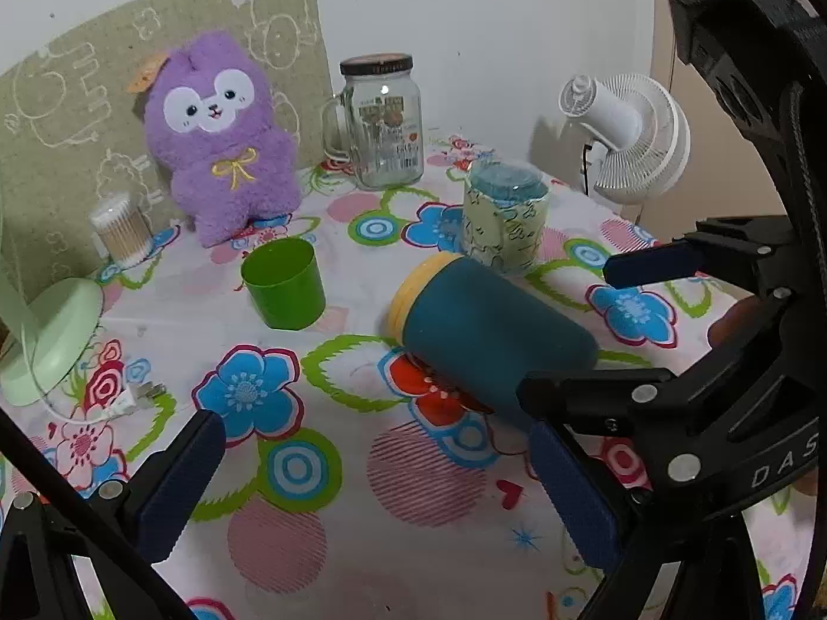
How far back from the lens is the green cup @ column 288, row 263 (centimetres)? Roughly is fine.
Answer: The green cup @ column 288, row 263 is at a depth of 26 centimetres.
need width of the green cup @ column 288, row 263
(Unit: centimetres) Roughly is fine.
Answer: In reality, the green cup @ column 288, row 263 is 5 centimetres wide.
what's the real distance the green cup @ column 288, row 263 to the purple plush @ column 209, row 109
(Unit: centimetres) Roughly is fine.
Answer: The 3D distance between the green cup @ column 288, row 263 and the purple plush @ column 209, row 109 comes to 18 centimetres.
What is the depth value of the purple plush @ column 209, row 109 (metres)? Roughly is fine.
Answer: Seen from the camera, the purple plush @ column 209, row 109 lies at a depth of 0.28 metres.
